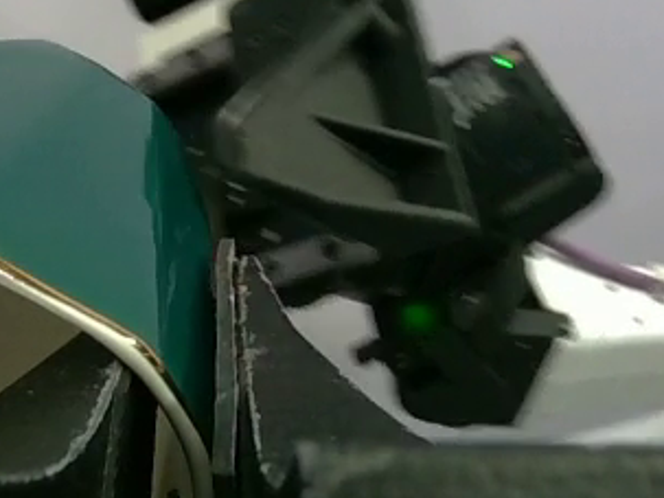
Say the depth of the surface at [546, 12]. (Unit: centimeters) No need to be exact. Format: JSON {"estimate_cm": 69}
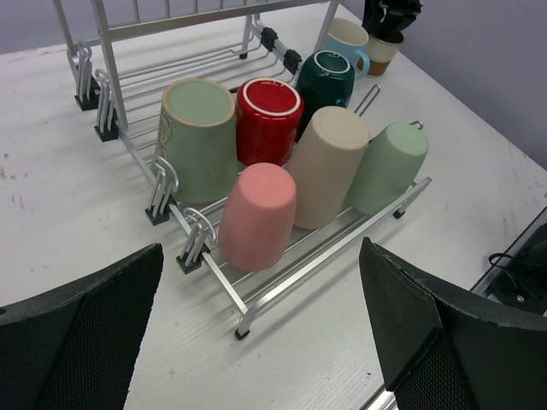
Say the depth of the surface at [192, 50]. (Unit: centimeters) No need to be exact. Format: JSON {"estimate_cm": 62}
